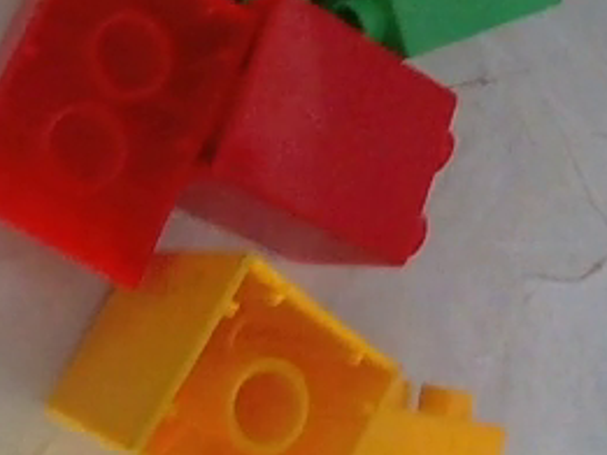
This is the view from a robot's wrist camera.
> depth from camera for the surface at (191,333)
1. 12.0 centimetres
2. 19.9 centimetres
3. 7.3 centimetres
1. 12.0 centimetres
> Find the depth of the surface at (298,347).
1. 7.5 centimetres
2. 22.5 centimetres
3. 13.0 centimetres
3. 13.0 centimetres
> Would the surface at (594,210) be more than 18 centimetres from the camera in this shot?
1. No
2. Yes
2. Yes
